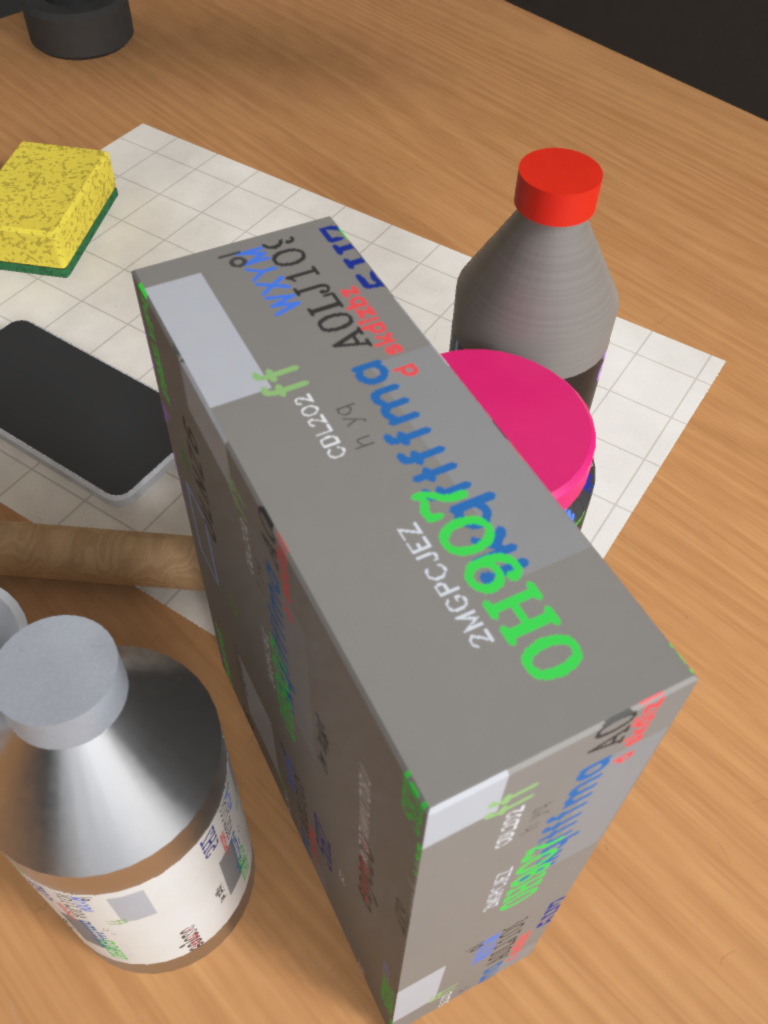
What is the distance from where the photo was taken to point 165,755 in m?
0.24

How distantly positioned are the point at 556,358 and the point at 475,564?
19.3cm

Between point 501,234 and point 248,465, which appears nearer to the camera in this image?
point 248,465

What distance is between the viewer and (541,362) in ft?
1.17

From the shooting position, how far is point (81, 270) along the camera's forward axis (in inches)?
22.36

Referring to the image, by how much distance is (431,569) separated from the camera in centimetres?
18.2

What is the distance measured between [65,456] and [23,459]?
0.03m

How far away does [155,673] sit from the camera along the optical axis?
0.26m

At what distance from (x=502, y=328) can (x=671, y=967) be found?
242 mm

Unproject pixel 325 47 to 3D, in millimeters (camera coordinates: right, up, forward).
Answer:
(-48, 379, 753)

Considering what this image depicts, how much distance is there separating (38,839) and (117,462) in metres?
0.25

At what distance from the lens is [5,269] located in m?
0.56

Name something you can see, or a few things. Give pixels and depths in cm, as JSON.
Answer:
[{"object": "box", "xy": [398, 610], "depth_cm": 17.6}, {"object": "bottle", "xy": [120, 795], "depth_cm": 23.6}]

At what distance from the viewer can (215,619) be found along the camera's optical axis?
358 mm

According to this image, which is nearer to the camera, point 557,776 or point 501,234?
point 557,776

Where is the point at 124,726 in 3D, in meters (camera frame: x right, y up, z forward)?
(-0.066, -0.054, 0.235)

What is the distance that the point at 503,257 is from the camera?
0.35 meters

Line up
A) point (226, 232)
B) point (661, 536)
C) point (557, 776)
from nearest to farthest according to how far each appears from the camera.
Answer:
1. point (557, 776)
2. point (661, 536)
3. point (226, 232)
